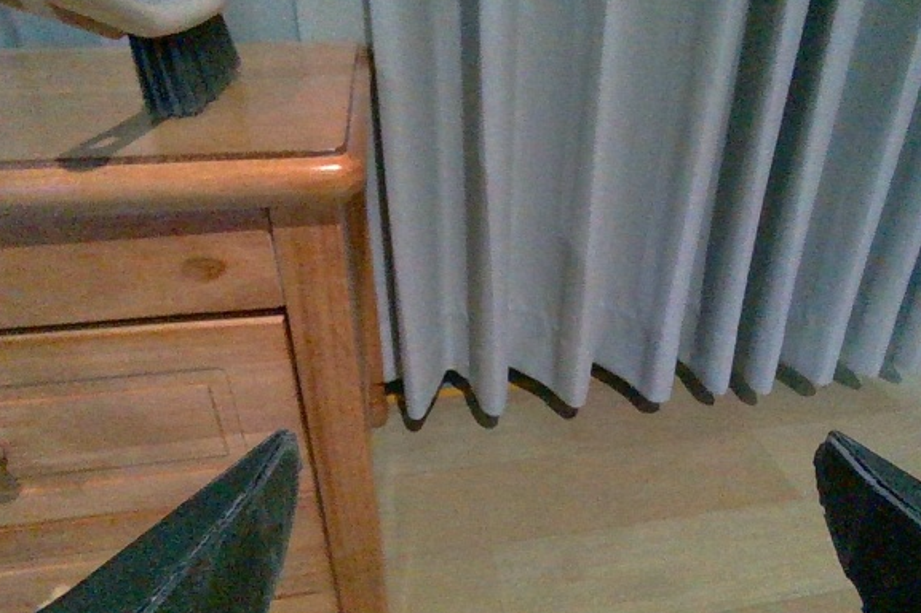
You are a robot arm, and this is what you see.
Prompt: quick check: the brush left or right of the tool tip
Response: Left.

Prompt: How far ahead of the fingertips is the brush, measured along the gripper's pointing direction?
Response: About 38.3 centimeters.

